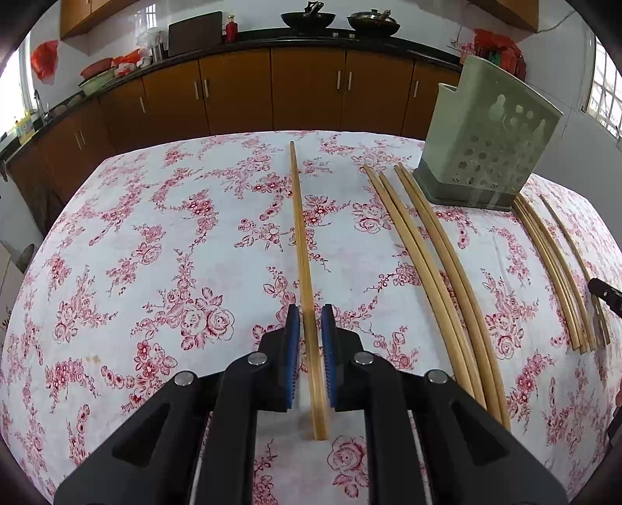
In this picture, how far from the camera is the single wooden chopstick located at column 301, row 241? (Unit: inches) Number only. 6.3
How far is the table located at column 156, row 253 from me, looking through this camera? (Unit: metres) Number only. 0.154
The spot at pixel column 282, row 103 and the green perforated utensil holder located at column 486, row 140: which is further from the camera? spot at pixel column 282, row 103
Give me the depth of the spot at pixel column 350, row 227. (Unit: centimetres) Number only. 17.5
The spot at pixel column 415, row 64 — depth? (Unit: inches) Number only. 35.1
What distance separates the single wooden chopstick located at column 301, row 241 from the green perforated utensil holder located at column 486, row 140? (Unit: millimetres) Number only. 177
